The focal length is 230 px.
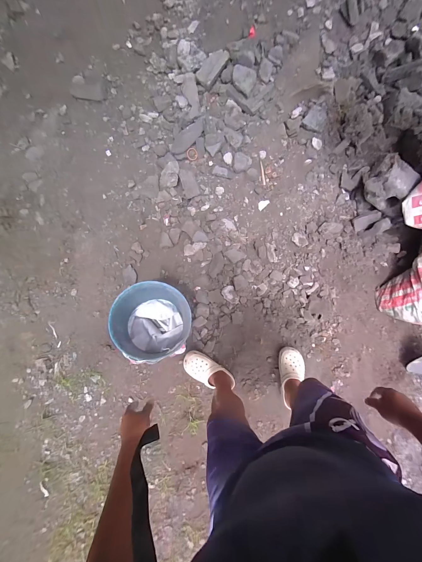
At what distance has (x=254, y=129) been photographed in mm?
1345

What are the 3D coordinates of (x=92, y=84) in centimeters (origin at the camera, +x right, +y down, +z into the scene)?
(-69.8, -116.3, 138.0)

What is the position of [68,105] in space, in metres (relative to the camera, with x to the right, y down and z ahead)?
(-0.831, -1.023, 1.364)

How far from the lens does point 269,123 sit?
1.35m

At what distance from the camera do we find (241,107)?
1339 millimetres

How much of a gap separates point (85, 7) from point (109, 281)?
179.3 cm

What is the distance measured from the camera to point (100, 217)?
4.116ft

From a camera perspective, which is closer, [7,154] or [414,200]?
[414,200]

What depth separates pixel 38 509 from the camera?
113.8cm

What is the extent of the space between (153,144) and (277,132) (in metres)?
0.72

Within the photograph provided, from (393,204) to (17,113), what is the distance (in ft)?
7.32

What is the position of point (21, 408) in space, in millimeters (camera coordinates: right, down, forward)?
(-918, 618, 1134)

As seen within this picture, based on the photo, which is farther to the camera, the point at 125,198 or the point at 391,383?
the point at 391,383

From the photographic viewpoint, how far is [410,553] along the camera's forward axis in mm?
160

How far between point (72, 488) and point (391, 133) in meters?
2.64

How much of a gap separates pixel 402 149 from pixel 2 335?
248.3 centimetres

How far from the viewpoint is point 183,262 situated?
1.27 metres

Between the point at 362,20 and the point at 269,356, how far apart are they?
6.729ft

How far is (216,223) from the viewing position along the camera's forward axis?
1.28 meters

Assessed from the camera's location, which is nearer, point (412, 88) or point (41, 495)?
point (41, 495)

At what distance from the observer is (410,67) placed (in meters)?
1.30
